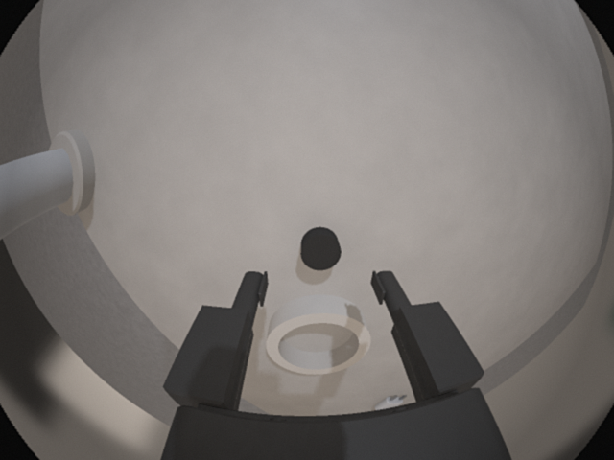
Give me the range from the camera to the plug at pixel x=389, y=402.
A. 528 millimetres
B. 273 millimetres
B
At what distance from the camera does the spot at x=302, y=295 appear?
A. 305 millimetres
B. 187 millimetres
B
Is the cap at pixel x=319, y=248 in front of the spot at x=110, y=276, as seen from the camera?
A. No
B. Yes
B
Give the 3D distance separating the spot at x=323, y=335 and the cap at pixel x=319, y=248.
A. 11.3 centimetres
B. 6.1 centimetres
A
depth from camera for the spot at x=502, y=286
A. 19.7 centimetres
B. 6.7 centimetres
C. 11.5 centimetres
A
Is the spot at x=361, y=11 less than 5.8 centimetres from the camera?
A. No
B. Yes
A
